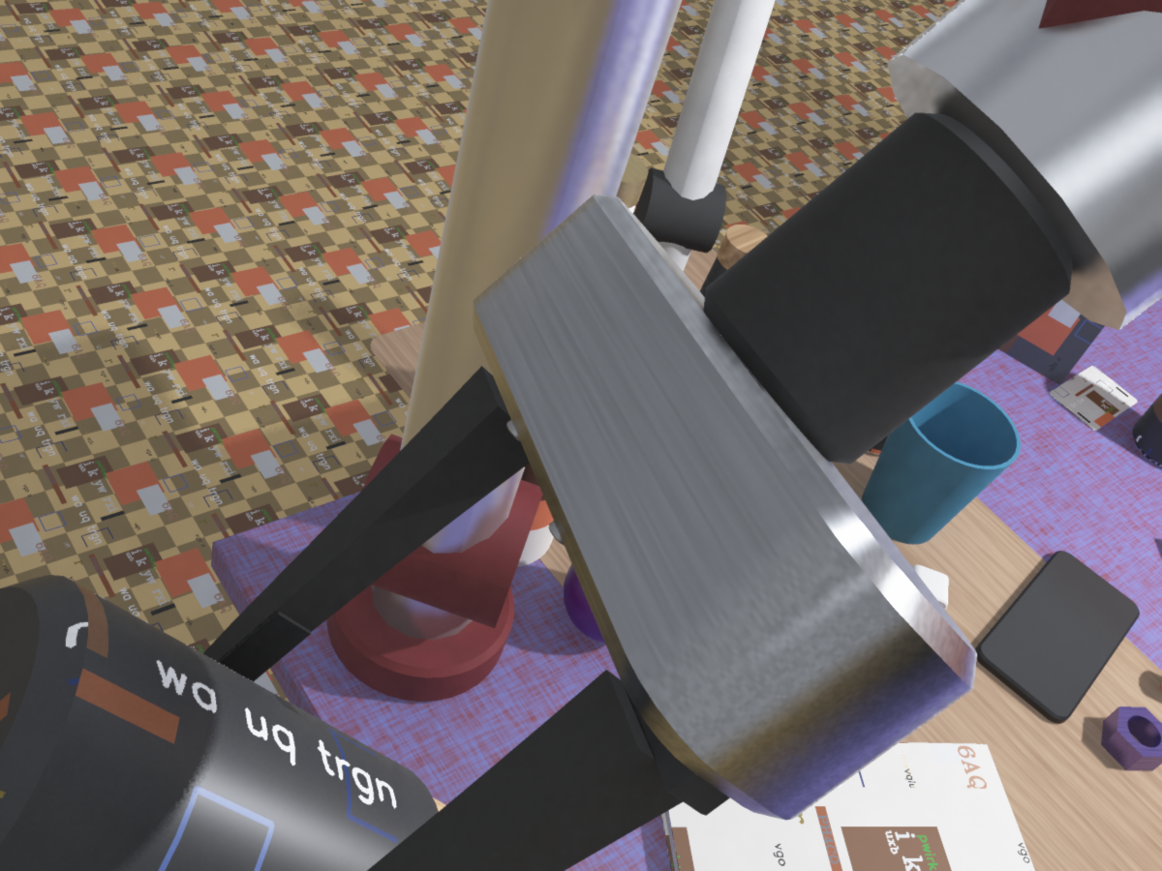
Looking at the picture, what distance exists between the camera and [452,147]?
2228 millimetres

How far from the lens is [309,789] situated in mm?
249

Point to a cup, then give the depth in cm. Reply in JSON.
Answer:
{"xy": [932, 477], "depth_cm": 85.6}

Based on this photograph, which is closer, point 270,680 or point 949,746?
point 949,746

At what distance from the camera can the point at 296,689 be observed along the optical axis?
708 millimetres

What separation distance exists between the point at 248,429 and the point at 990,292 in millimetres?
1524

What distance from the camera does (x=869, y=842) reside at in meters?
0.72

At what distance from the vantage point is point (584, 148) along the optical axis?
43.2 centimetres

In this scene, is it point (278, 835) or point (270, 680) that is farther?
point (270, 680)

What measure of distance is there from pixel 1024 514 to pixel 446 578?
549 mm

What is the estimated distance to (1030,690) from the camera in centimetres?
83.9

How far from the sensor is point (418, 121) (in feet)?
7.41

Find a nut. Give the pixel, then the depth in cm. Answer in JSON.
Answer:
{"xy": [1126, 744], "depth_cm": 81.5}

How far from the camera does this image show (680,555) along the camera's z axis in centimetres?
18.7

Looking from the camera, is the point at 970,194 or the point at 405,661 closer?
the point at 970,194

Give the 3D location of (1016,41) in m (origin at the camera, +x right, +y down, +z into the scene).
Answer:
(0.072, -0.065, 0.196)

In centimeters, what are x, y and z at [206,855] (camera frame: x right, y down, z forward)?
(-7.1, 7.9, 22.4)

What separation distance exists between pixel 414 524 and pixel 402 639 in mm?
437

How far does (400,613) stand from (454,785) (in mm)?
104
